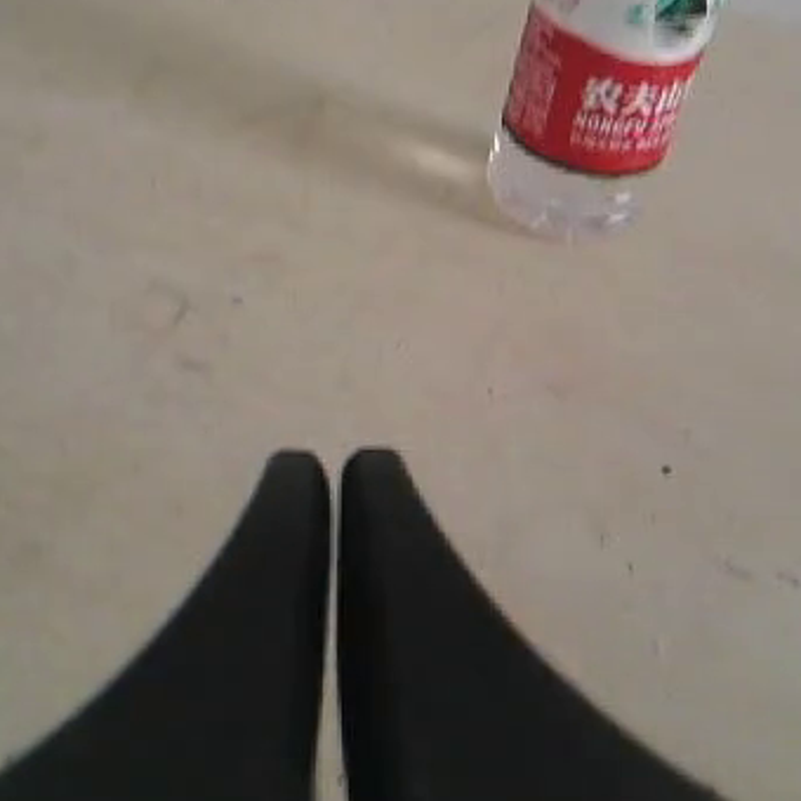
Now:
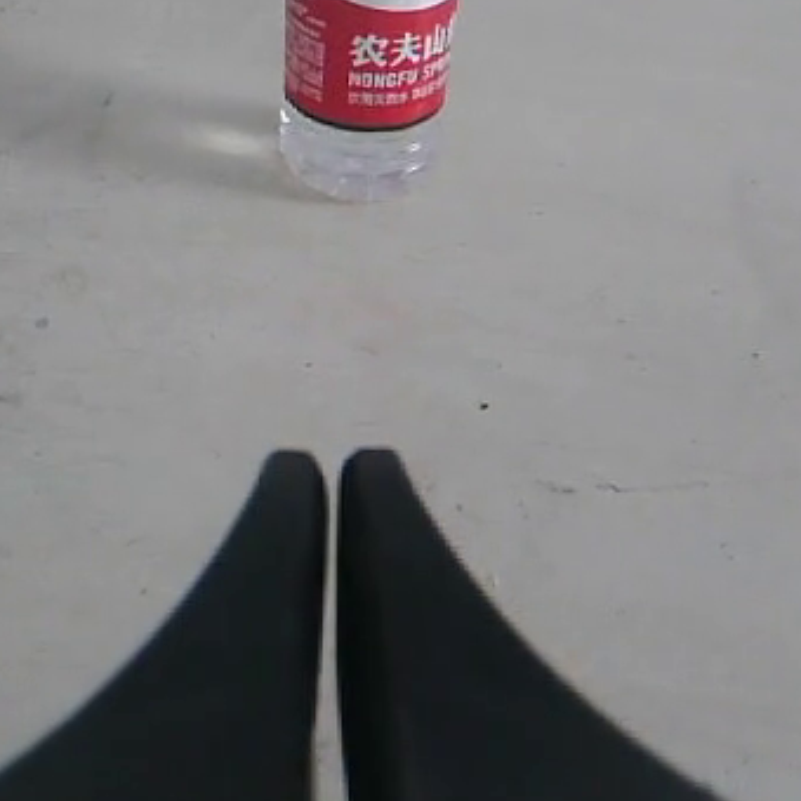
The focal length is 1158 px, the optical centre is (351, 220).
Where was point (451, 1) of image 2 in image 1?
[694, 59]
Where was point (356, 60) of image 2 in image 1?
[587, 102]
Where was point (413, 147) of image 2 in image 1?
[622, 196]
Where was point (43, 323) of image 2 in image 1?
[239, 302]
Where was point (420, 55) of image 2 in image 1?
[652, 107]
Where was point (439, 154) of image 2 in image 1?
[647, 208]
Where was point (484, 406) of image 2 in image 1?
[667, 470]
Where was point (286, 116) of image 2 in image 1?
[499, 146]
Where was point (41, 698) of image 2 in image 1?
hidden
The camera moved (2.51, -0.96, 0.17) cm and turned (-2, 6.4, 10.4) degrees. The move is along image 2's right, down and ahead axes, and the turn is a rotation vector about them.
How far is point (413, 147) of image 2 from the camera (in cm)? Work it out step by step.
In image 1: (622, 196)
Lens distortion: small
Corrected for the turn = (622, 196) rotated by (2, -6.4, -10.4) degrees = (477, 120)
Disparity in x = 477 - 413 = 64 px
Pixels from centre = 477 - 351 = 126 px
Depth = (focal length * move right - pixels from centre * move ahead) / disparity = (1158 * 2.51 - 126 * 0.17) / 64 = (2906.58 - 21.42) / 64 = 2885.16 / 64 = 45.1 cm
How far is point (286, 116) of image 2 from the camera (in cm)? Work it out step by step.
In image 1: (499, 146)
Lens distortion: small
Corrected for the turn = (499, 146) rotated by (2, -6.4, -10.4) degrees = (350, 92)
Disparity in x = 350 - 286 = 64 px
Pixels from centre = 350 - 351 = -1 px
Depth = (focal length * move right - pixels from centre * move ahead) / disparity = (1158 * 2.51 - (-1) * 0.17) / 64 = (2906.58 - (-0.17)) / 64 = 2906.75 / 64 = 45.4 cm
